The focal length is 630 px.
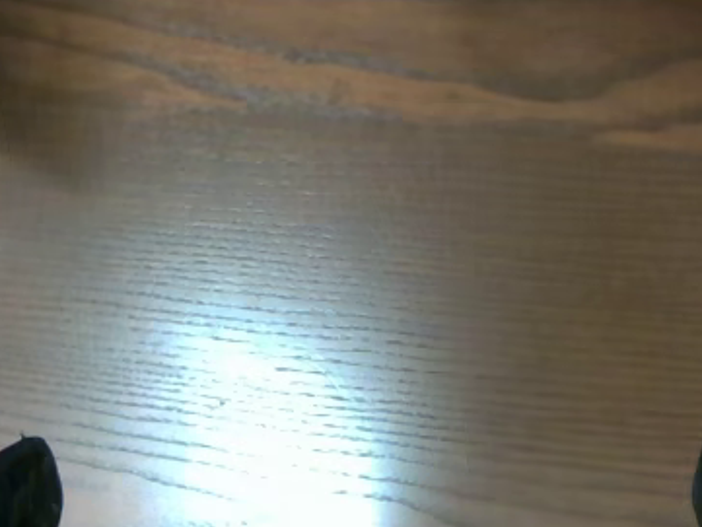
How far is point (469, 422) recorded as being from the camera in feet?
0.902

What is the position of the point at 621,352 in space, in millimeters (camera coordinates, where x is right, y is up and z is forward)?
(114, -38, 263)

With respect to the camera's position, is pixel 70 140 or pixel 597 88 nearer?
pixel 597 88

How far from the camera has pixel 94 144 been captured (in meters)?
0.263

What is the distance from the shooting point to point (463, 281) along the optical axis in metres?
0.262

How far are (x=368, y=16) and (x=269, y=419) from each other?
175 mm

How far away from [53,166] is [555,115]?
20.7cm

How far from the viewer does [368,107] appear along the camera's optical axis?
25.0 cm

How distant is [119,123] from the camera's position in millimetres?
260

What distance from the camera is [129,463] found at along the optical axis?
293mm

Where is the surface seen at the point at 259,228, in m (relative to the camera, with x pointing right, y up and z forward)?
(-0.038, 0.015, 0.264)

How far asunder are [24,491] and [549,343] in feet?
0.714

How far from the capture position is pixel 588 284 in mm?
258

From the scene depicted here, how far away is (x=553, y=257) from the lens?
257 mm

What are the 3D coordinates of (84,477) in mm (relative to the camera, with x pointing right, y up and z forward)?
(-124, -100, 297)

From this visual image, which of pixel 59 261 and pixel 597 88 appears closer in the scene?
pixel 597 88

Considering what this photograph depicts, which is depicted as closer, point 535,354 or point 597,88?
point 597,88

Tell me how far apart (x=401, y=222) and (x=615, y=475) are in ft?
0.482

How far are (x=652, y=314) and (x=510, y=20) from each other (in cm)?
13.2

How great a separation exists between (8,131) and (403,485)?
22.8 centimetres

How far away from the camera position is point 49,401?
0.290 meters
